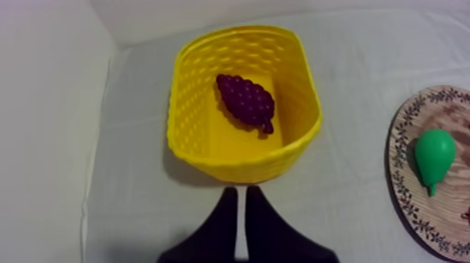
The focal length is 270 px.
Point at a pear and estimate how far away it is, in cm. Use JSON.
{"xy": [434, 155], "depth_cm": 31.0}
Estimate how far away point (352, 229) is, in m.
0.342
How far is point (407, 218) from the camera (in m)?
0.318
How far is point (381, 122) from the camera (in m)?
0.409
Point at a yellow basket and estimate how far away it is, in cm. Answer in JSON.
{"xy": [294, 150], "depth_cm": 30.1}
